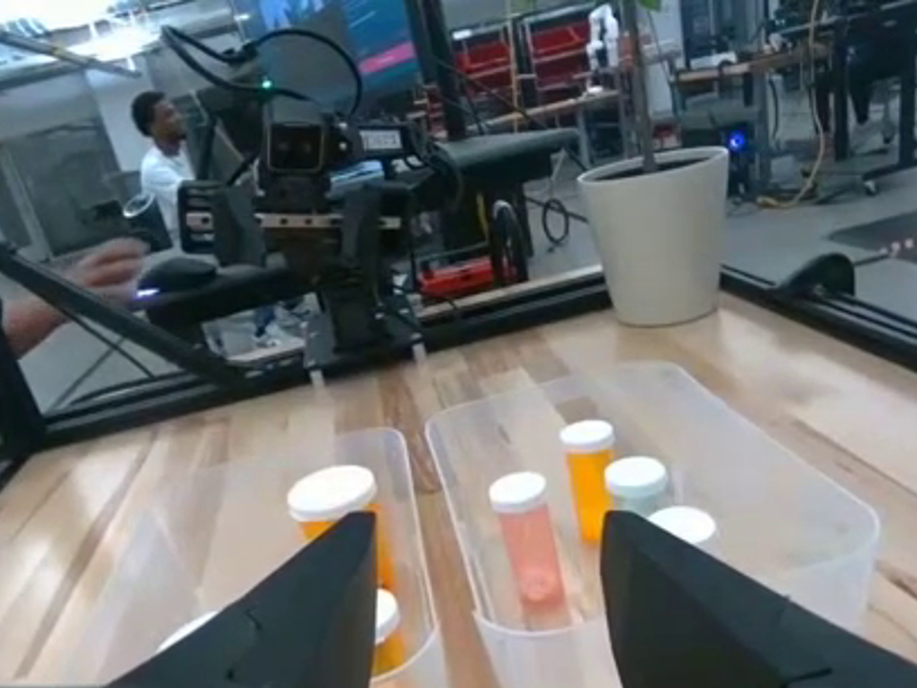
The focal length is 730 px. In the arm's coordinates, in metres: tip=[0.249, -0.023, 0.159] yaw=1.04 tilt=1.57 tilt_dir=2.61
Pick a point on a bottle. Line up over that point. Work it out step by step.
Bottle: pixel (585, 437)
Spot straight below the gripper: below the picture
Offset right in the picture ≈ 0.058 m
Offset up in the picture ≈ 0.246 m
Picture right, in the arm's axes = (cos(yaw), sin(yaw)) = (cos(1.04), sin(1.04)) = (0.506, 0.862)
Picture up, in the arm's axes = (-sin(yaw), cos(yaw)) = (-0.862, 0.506)
Move = offset right × picture right + offset up × picture up = 0.058 × (0.506, 0.862) + 0.246 × (-0.862, 0.506) = (-0.183, 0.174) m
New position = tip + move = (0.249, -0.023) + (-0.183, 0.174) = (0.066, 0.151) m
Length of the move = √((-0.183)² + 0.174²) = 0.253 m
Lined up to begin with (within 0.02 m)? 0.253 ≥ 0.02, so no
